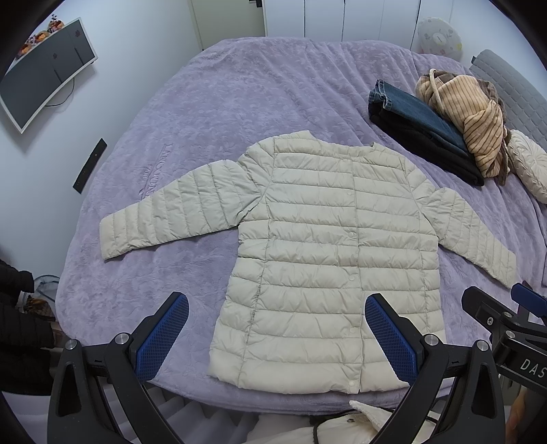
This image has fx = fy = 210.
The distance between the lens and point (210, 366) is 0.251m.
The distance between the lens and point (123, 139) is 0.545m.
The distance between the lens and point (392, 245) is 0.351m.
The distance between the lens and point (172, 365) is 0.287m.
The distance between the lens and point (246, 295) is 0.320m.
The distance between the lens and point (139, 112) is 0.636m.
